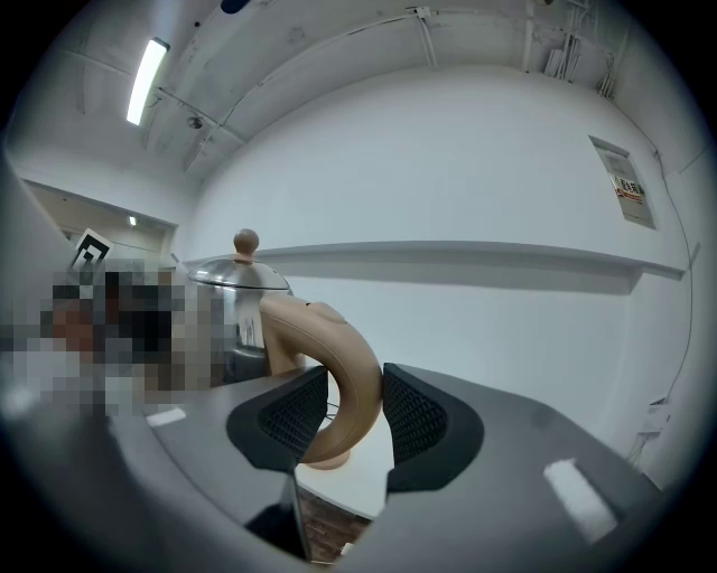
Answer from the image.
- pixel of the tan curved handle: <345, 386>
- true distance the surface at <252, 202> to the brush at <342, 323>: not in frame
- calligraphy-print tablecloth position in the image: no calligraphy-print tablecloth in view
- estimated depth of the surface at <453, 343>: 63.2 cm
